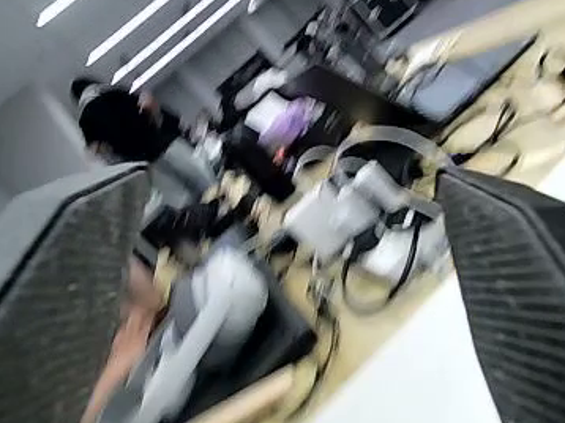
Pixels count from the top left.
Operator: Give me the difference in range between the point at [330, 235] and the point at [562, 215], the first being farther. [centimeters] Format: JSON
Robot: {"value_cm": 56}
Operator: Compared to the point at [108, 300], how much farther from the lens is the point at [379, 187] (centimeters)? Format: JSON
Robot: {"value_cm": 51}
Operator: What is the depth value of the point at [100, 308] (centimeters)? Format: JSON
Robot: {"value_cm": 8}
Operator: Tell me how far into the scene the point at [532, 415] sits, measured from the camera. [centimeters] Format: JSON
Robot: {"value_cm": 7}
Operator: depth of the point at [70, 400]
[centimeters] Format: JSON
Robot: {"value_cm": 8}
Operator: If you measured straight from the point at [108, 300] to the point at [330, 235] with a ruler, what would you get (centimeters)? Format: JSON
Robot: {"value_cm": 55}
